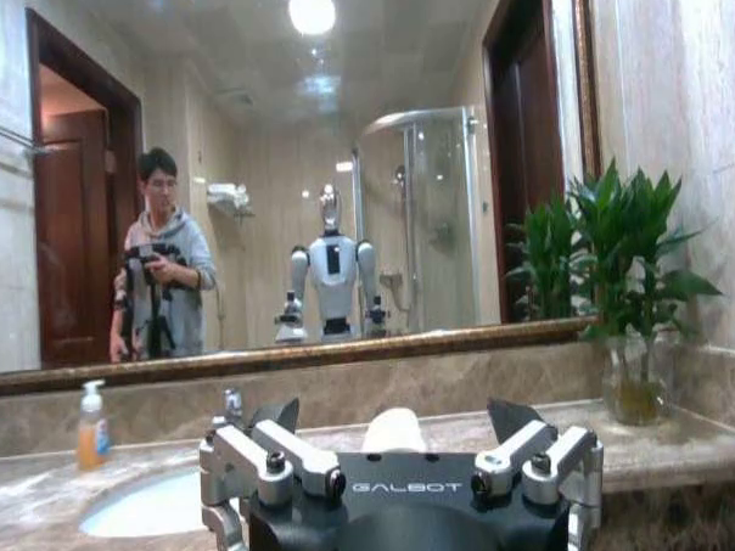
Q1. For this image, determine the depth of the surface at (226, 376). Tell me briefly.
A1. It's 85.4 centimeters away.

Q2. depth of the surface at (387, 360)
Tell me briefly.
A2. The depth is 84.8 centimeters.

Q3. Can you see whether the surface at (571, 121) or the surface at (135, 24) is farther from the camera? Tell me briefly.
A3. Farther: the surface at (135, 24)

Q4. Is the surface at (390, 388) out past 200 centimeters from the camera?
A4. No

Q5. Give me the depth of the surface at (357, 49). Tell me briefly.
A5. Looks like 99.4 centimeters.

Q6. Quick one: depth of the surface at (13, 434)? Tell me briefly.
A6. 82.2 centimeters, roughly.

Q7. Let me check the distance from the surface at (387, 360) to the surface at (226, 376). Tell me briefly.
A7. Roughly 34.7 centimeters.

